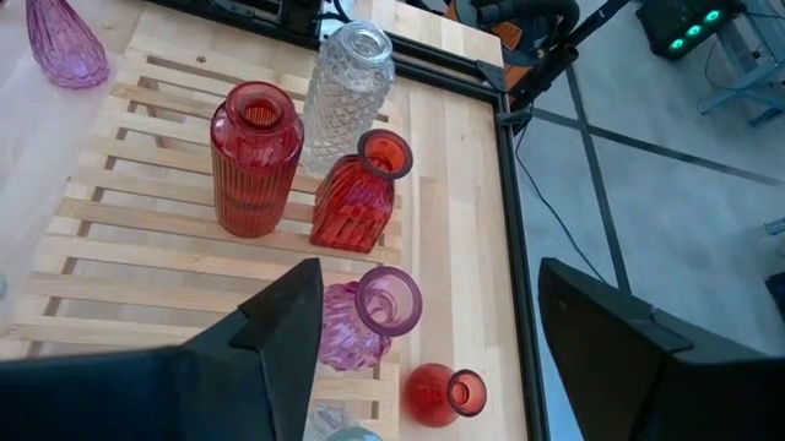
**What lateral offset separates the vases from the gripper's fingertips?
Options: left by 0.035 m | right by 0.035 m**
left by 0.035 m

**How far does the vases lie from the point of view of this shot?
Options: 0.576 m | 0.066 m | 0.279 m | 0.136 m**
0.279 m

